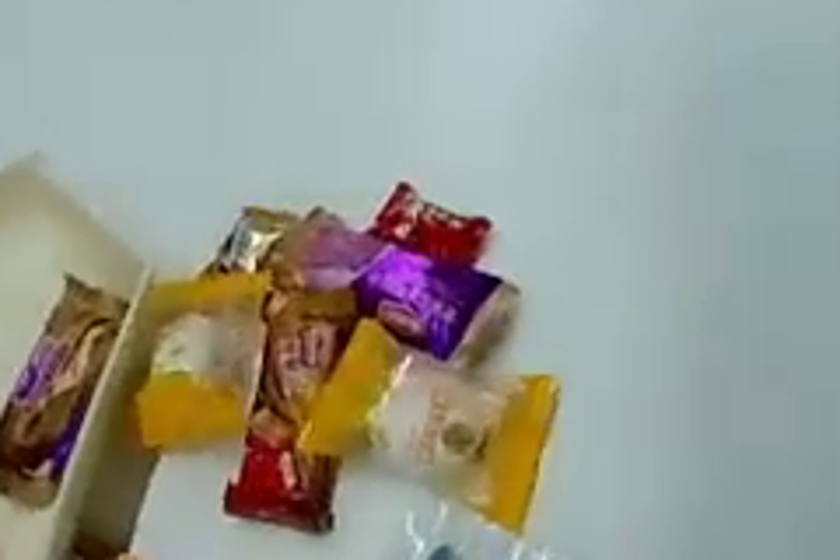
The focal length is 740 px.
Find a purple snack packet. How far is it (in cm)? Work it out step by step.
Location: (446, 313)
Edge pixels: (360, 281), (502, 329)
Apparent size = √((502 - 360)² + (329 - 281)²) = 150 px
Physical size ≈ 5.2 cm
Depth = focal length · physical size / apparent size = 740 · 5.2 / 150 = 25.7 cm
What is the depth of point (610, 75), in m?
0.315
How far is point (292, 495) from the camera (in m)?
0.221
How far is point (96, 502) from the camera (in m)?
0.232
